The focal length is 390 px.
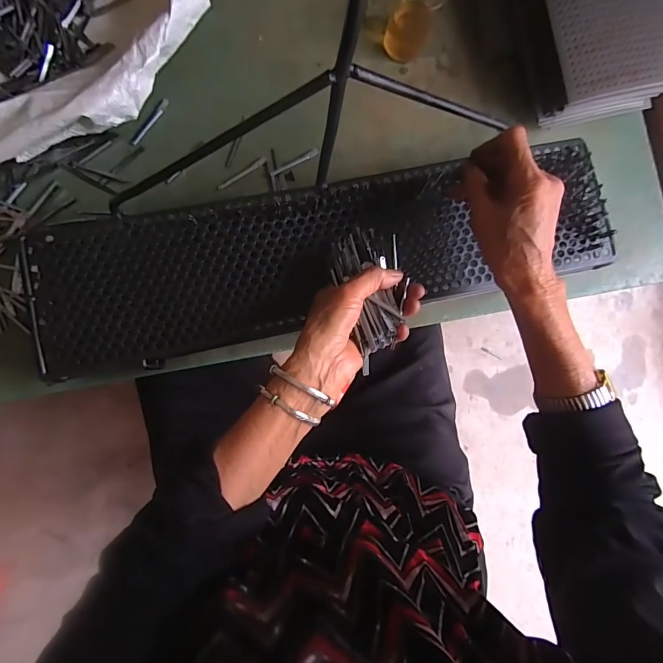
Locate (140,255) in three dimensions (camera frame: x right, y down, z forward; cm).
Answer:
(-19.0, -7.5, 38.7)

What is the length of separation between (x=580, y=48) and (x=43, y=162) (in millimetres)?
635

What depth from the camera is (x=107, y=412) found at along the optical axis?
97.4cm

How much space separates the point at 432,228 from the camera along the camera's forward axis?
1.358ft

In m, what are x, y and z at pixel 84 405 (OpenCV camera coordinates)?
(-0.609, 0.182, 0.957)

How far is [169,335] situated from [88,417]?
760 mm

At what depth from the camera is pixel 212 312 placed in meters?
0.39

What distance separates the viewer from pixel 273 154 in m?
0.47

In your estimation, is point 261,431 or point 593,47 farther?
point 593,47

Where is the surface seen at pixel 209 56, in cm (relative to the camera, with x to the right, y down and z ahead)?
(-14.8, -33.4, 47.1)

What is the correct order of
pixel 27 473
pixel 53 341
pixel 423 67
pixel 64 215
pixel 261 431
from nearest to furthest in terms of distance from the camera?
1. pixel 261 431
2. pixel 53 341
3. pixel 64 215
4. pixel 423 67
5. pixel 27 473

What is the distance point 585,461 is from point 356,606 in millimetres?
232

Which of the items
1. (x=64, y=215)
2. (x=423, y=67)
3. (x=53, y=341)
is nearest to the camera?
(x=53, y=341)

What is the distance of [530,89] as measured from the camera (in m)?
0.49

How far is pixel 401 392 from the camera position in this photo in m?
0.54

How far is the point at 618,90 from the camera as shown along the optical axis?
0.46 m

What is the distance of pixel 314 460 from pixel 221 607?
207 mm

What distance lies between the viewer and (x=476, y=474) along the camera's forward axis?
1092 millimetres

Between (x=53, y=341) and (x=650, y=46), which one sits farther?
(x=650, y=46)

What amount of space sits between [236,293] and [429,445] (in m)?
0.32

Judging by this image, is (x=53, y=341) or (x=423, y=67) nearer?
(x=53, y=341)

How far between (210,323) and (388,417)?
281 mm

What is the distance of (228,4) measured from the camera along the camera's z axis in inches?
18.64
